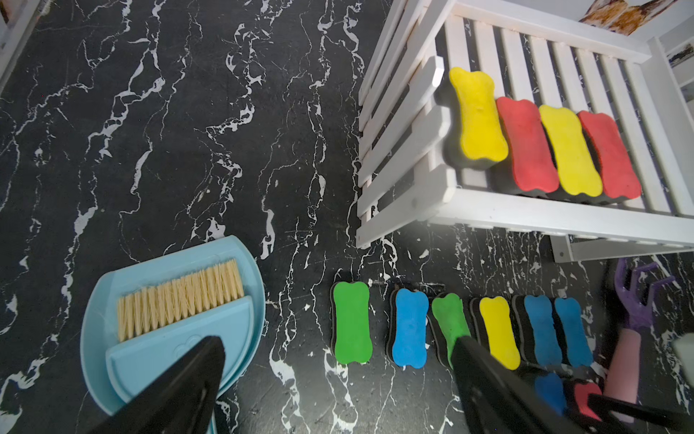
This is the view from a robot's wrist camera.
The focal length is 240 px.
The front-to-back separation from the spot at pixel (551, 74) back to the spot at pixel (130, 99) is five centimetres.
Of the spot at pixel (203, 272) and the spot at pixel (475, 389), the one in front from the camera's view is the spot at pixel (475, 389).
The brush at (168, 301) appears at a camera distance of twenty-three centimetres.
The distance between the lens and the spot at pixel (274, 370) is twenty-four centimetres.
Looking at the spot at pixel (315, 286) and the spot at pixel (513, 186), the one further back is the spot at pixel (315, 286).
